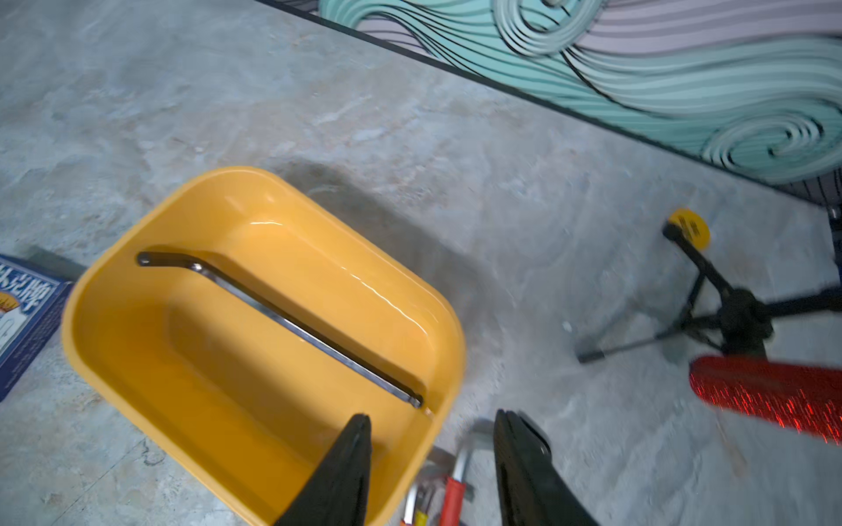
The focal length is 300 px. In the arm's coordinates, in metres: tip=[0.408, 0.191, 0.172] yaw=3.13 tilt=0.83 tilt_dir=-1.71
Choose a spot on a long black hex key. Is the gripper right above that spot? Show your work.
Long black hex key: pixel (291, 325)
Spot straight below the gripper: (398, 397)
Gap right in the picture ≈ -0.093 m
Gap up in the picture ≈ 0.052 m
Picture right, in the arm's axes = (cos(yaw), sin(yaw)) = (cos(3.13), sin(3.13)) = (-1.000, 0.012)
Picture up, in the arm's axes = (-sin(yaw), cos(yaw)) = (-0.012, -1.000)
Move = gap right × picture right + gap up × picture up = -0.093 × (-1.000, 0.012) + 0.052 × (-0.012, -1.000) = (0.092, -0.053) m
Goal = tip + move = (0.408, 0.191) + (0.092, -0.053) = (0.500, 0.138) m
Distance to move = √(0.092² + (-0.053)²) = 0.106 m
Lined up (within 0.02 m)? 0.106 ≥ 0.02, so no
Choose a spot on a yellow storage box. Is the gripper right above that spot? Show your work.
Yellow storage box: pixel (137, 365)
Spot straight below the gripper: (398, 397)
Gap right in the picture ≈ -0.188 m
Gap up in the picture ≈ 0.020 m
Picture right, in the arm's axes = (cos(yaw), sin(yaw)) = (cos(3.13), sin(3.13)) = (-1.000, 0.012)
Picture up, in the arm's axes = (-sin(yaw), cos(yaw)) = (-0.012, -1.000)
Move = gap right × picture right + gap up × picture up = -0.188 × (-1.000, 0.012) + 0.020 × (-0.012, -1.000) = (0.188, -0.022) m
Goal = tip + move = (0.408, 0.191) + (0.188, -0.022) = (0.596, 0.169) m
Distance to move = √(0.188² + (-0.022)²) = 0.189 m
Lined up (within 0.02 m)? 0.189 ≥ 0.02, so no
